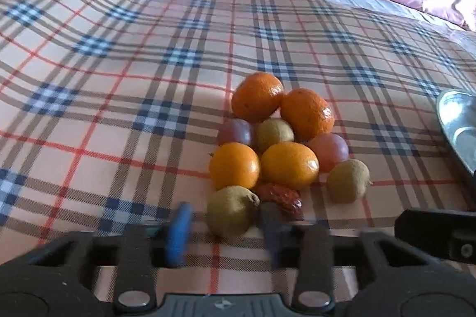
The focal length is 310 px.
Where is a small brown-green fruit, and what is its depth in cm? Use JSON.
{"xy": [346, 182], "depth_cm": 18.2}
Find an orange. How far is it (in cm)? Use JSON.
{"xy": [257, 98], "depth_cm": 22.6}
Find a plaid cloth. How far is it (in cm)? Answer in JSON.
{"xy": [74, 104], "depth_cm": 23.2}
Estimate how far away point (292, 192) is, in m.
0.181
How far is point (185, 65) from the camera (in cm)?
30.0
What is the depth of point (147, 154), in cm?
20.8
